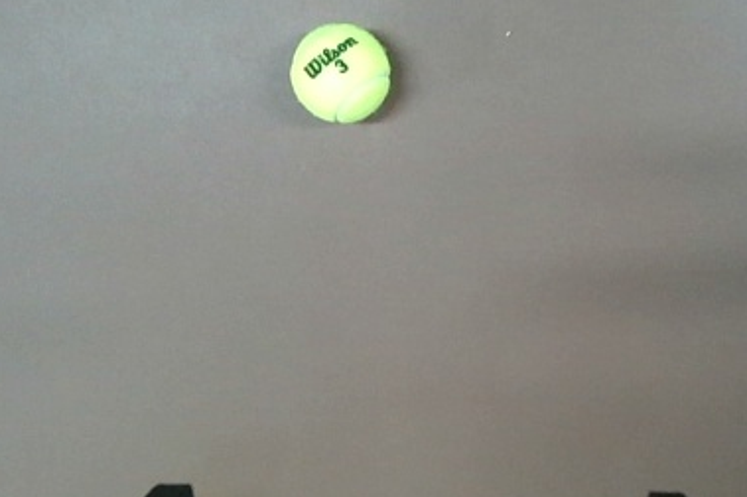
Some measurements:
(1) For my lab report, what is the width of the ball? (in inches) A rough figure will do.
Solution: 3 inches
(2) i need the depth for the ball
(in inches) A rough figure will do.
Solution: 20 inches
